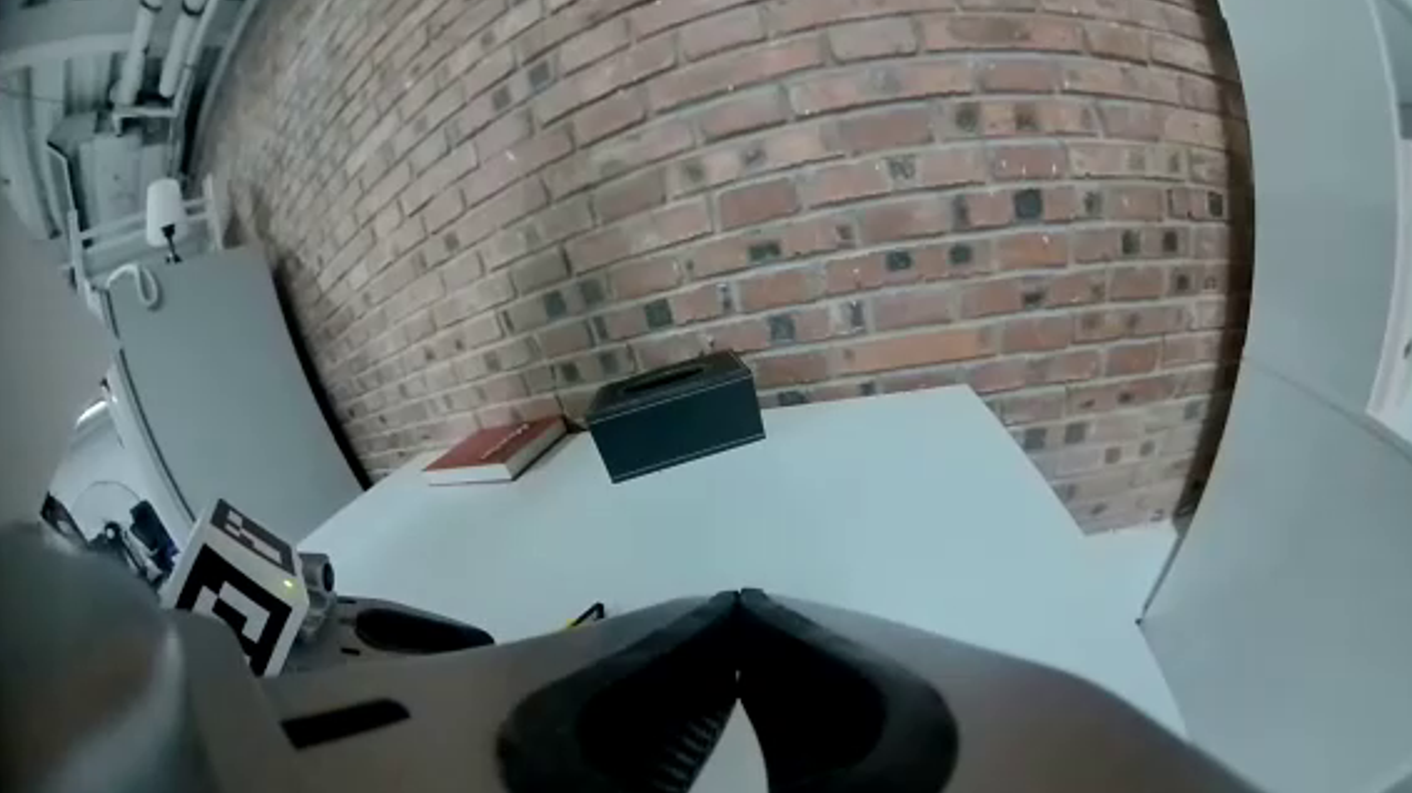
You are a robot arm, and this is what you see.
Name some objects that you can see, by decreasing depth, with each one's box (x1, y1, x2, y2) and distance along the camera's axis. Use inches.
- red book: [424, 416, 566, 484]; 21.5 in
- black box: [586, 352, 763, 481]; 16.9 in

